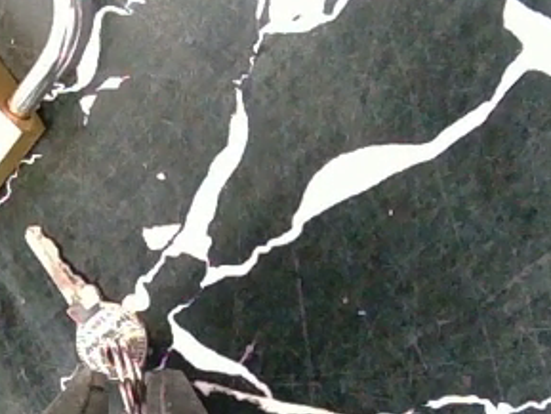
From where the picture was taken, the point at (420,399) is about 13 cm away.
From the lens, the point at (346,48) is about 12 cm away.
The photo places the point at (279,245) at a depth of 13 cm.
